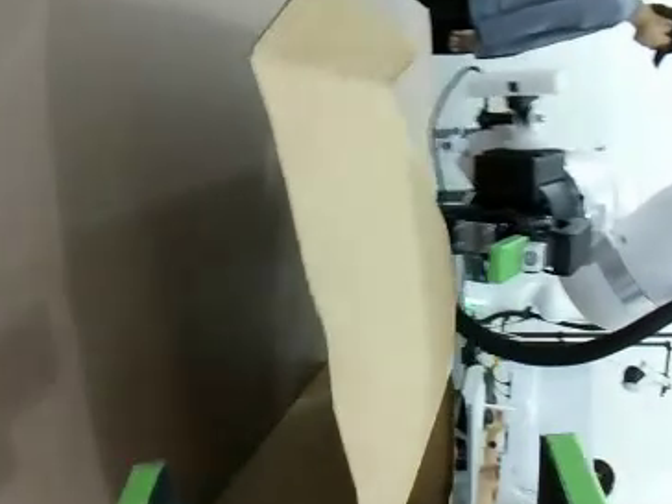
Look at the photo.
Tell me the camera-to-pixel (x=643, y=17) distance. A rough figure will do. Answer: Looks like 7 feet.
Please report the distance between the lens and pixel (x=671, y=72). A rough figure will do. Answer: Roughly 11 feet.
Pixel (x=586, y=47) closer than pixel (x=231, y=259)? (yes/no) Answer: no
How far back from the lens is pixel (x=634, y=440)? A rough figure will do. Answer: About 10 feet.
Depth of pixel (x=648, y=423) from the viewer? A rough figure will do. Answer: The depth is 10 feet.
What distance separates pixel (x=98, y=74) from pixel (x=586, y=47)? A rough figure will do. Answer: It's about 13 feet.
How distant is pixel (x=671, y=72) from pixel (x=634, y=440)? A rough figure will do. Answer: It's about 7 feet.
